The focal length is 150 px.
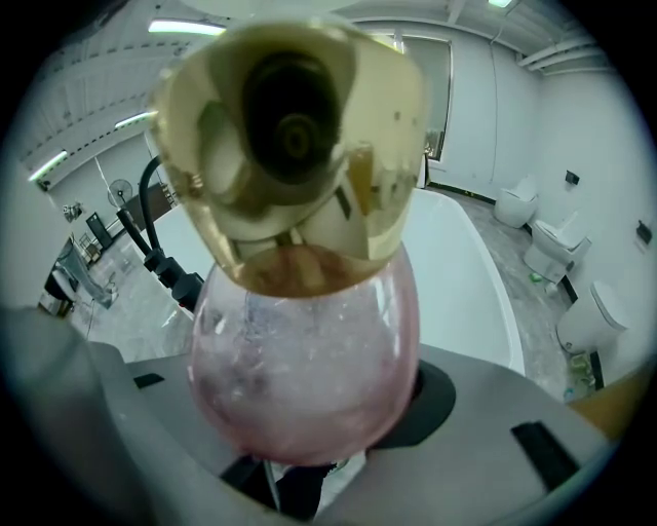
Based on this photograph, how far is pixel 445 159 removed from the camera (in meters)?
1.871

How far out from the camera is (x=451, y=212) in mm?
428

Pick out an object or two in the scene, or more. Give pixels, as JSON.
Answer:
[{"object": "gold cap", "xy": [305, 226]}]

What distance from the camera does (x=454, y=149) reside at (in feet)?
5.571

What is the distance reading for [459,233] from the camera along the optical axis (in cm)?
35.4

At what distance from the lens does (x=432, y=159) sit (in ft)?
6.672

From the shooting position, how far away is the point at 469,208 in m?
1.662

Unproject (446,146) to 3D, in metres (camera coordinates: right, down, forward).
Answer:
(1.822, -1.761, 1.739)

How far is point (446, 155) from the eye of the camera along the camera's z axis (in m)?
1.827

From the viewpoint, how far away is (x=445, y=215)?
0.433 meters
